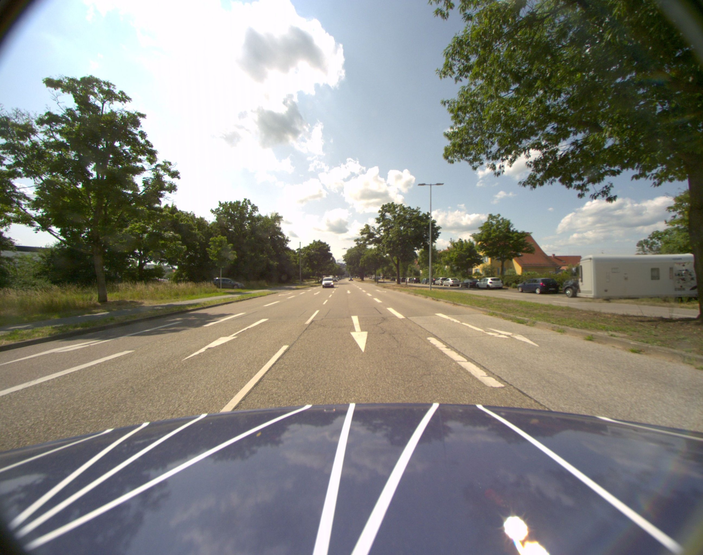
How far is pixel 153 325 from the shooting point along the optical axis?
32.7ft

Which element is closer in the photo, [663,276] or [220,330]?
[220,330]

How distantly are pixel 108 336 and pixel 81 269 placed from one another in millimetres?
28186

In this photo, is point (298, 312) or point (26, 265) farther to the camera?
point (26, 265)

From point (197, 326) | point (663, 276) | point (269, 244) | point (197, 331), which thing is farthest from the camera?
point (269, 244)

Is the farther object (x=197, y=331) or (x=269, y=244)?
(x=269, y=244)

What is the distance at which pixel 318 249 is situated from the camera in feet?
220

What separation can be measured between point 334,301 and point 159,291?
44.4 ft

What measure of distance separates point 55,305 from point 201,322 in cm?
834

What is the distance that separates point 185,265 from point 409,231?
1309 inches

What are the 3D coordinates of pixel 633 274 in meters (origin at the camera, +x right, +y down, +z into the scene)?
(17.04, -0.35, 14.96)

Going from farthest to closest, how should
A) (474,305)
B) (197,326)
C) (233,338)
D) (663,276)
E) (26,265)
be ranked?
1. (26,265)
2. (663,276)
3. (474,305)
4. (197,326)
5. (233,338)

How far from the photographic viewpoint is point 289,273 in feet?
208

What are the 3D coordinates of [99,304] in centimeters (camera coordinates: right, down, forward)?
(-1545, 149, 1505)

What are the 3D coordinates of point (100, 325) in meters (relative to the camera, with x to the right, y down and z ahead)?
(-9.50, 1.70, 9.28)

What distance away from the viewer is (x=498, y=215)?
33.8 m

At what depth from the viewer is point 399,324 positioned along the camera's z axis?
8.60 meters

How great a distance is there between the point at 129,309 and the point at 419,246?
3156 centimetres

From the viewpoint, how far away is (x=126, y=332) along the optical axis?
8678mm

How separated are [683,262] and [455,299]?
12.3 meters

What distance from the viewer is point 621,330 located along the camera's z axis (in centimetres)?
625

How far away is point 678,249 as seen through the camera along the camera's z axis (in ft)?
48.1

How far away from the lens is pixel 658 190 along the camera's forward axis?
6.66 metres
